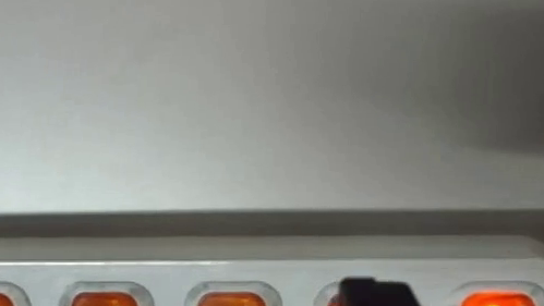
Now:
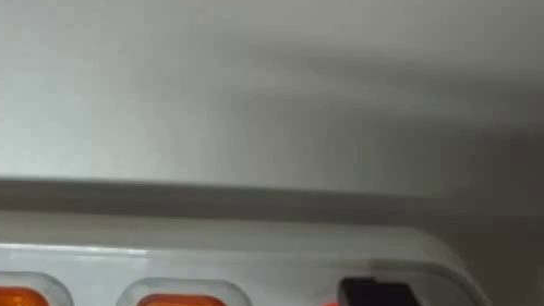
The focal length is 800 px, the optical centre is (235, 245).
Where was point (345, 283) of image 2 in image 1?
on the gripper
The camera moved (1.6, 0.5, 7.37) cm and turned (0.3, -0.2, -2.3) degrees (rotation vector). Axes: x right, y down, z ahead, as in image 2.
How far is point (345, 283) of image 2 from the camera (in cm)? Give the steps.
Match in image 1: it moves with the camera, so can't triangulate
Depth by eye: about 16.5 cm
